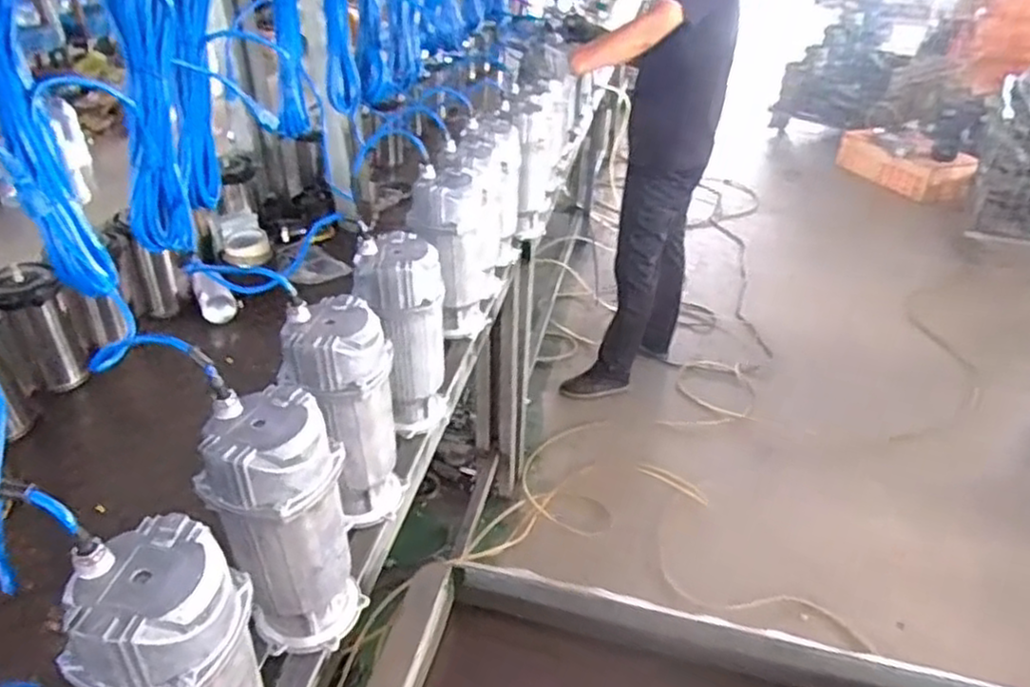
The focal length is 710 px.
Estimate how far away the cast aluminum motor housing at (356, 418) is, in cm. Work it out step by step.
Edges: (333, 296), (354, 528)
Actual span ≈ 30.9 cm
Span in the image = √((354 - 333)² + (528 - 296)²) = 233 px
Depth = focal length · actual span / span in the image = 710 · 30.9 / 233 = 94.2 cm
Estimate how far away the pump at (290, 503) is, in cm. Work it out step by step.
Edges: (224, 401), (332, 647)
Actual span ≈ 29.7 cm
Span in the image = √((332 - 224)² + (647 - 401)²) = 269 px
Depth = focal length · actual span / span in the image = 710 · 29.7 / 269 = 78.4 cm
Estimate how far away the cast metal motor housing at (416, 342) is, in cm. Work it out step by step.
Edges: (388, 232), (428, 432)
Actual span ≈ 31.6 cm
Span in the image = √((428 - 388)² + (432 - 232)²) = 204 px
Depth = focal length · actual span / span in the image = 710 · 31.6 / 204 = 110.0 cm
